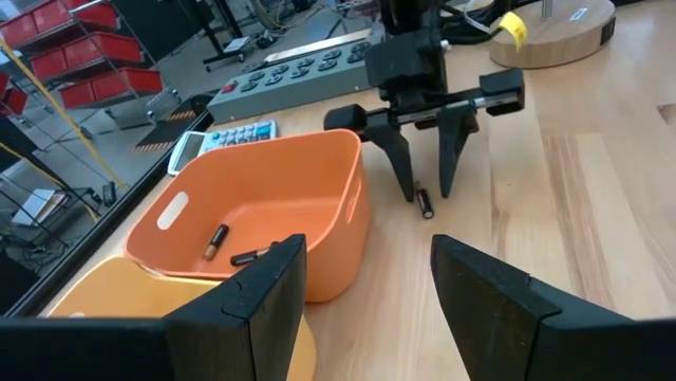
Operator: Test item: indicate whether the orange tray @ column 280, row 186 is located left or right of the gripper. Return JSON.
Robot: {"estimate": "left"}
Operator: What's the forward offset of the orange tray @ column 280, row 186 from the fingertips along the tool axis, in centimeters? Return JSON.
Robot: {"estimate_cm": 27.8}
